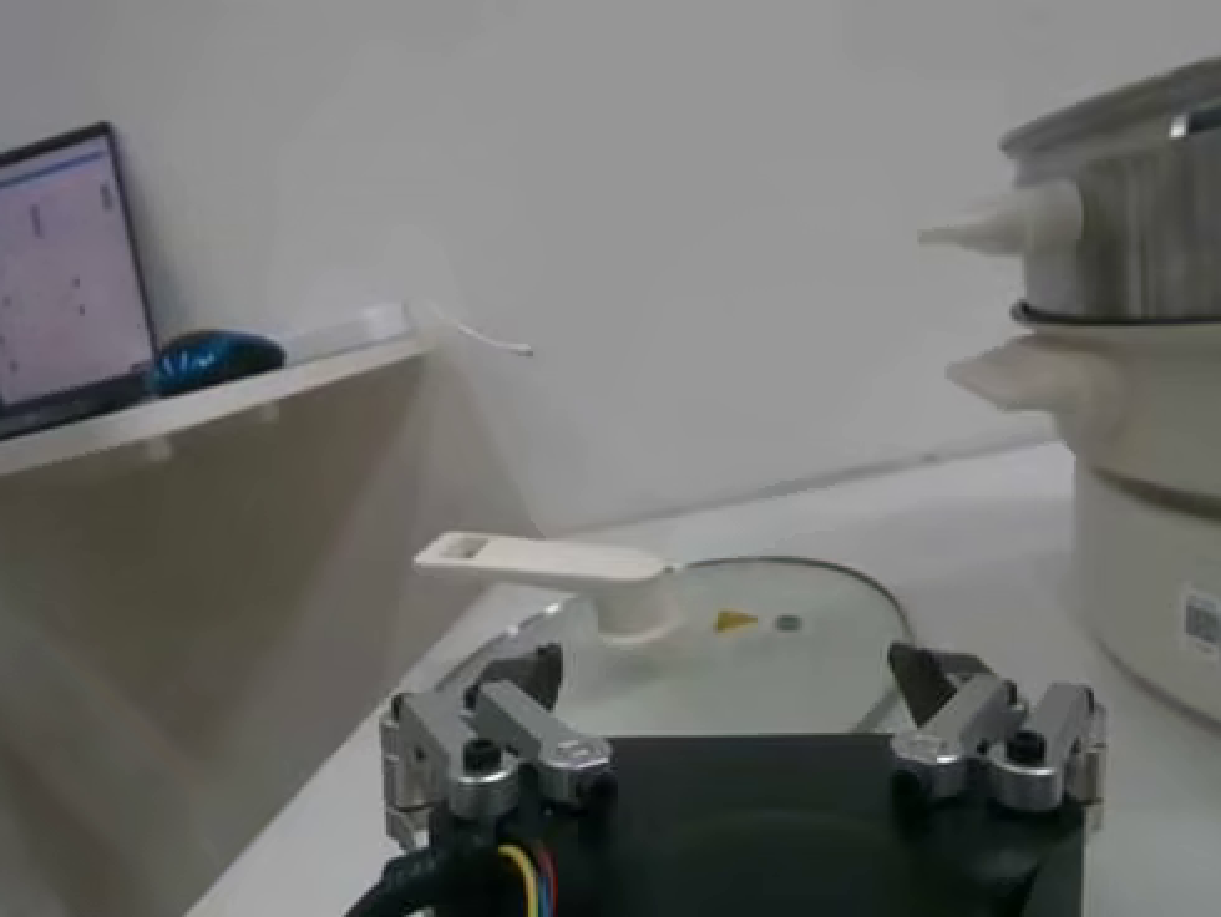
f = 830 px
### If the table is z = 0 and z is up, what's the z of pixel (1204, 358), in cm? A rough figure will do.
14

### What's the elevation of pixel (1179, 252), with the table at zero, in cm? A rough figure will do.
18

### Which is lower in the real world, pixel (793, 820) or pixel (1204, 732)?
pixel (1204, 732)

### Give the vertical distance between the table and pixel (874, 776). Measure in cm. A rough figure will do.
12

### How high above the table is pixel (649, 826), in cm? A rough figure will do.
13

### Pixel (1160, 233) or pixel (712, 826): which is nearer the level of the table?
pixel (712, 826)

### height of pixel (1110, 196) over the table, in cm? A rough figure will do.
20

